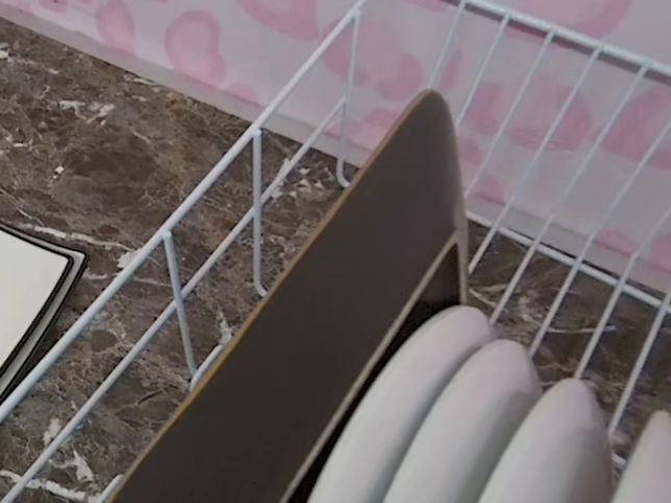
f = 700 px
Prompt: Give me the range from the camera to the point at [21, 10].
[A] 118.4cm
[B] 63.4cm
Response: B

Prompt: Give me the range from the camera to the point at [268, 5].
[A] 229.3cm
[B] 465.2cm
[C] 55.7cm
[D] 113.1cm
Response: C

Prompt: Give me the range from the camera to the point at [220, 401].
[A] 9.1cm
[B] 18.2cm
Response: B

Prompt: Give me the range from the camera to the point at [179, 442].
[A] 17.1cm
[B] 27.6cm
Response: A

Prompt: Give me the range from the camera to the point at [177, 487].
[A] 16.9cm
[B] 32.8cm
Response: A

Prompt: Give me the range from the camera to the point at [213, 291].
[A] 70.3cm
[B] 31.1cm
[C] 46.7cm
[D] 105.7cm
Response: C

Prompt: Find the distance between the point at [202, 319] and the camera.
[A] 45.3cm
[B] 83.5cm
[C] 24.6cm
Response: A

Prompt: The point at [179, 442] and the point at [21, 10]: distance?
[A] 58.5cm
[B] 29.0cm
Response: A

